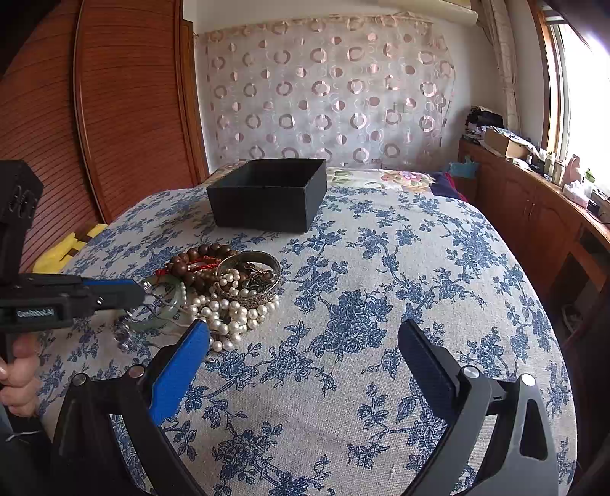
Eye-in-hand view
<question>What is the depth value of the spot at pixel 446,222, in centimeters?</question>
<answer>Roughly 28.0 cm</answer>
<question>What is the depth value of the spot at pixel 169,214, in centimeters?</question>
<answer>Roughly 35.4 cm</answer>
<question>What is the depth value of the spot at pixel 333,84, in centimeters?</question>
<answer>Roughly 159.1 cm</answer>
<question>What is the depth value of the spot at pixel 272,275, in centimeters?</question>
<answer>Roughly 20.1 cm</answer>
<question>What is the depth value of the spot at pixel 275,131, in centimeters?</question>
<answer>Roughly 193.7 cm</answer>
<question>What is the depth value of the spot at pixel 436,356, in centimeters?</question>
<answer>Roughly 7.2 cm</answer>
